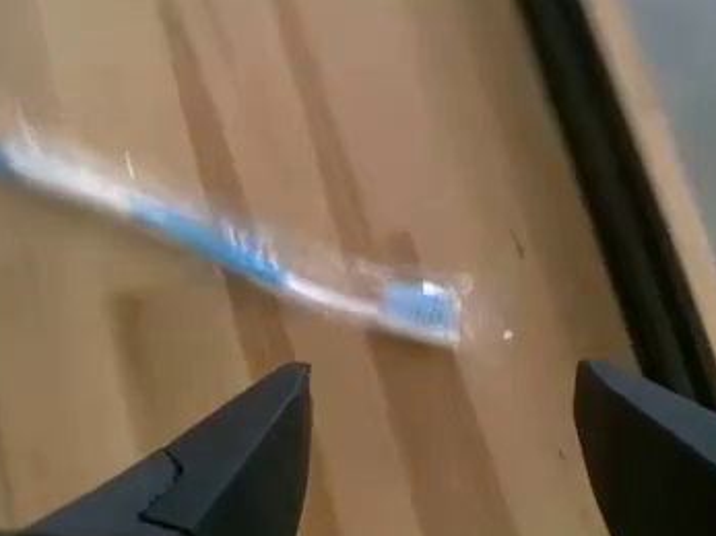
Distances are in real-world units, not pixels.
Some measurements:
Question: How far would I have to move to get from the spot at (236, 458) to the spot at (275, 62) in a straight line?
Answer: roughly 21.1 cm

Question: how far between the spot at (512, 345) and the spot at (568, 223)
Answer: roughly 5.0 cm

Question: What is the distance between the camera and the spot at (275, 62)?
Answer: roughly 25.7 cm

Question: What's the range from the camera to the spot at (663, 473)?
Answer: roughly 7.7 cm

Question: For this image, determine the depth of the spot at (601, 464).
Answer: roughly 9.3 cm

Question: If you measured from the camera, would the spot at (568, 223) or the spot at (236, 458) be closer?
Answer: the spot at (236, 458)

